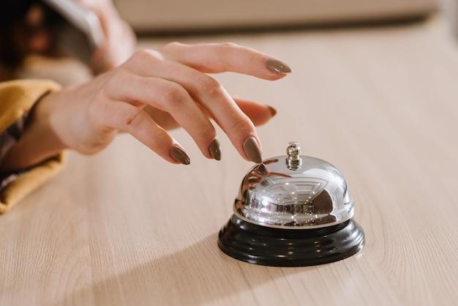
longest extent of the black bell base (centimetres): 8.4
width of the silver bell dome (centimetres): 6.4
real distance the black bell base located at <290, 244> to the silver bell dome located at <293, 193> (centimetres): 2.9
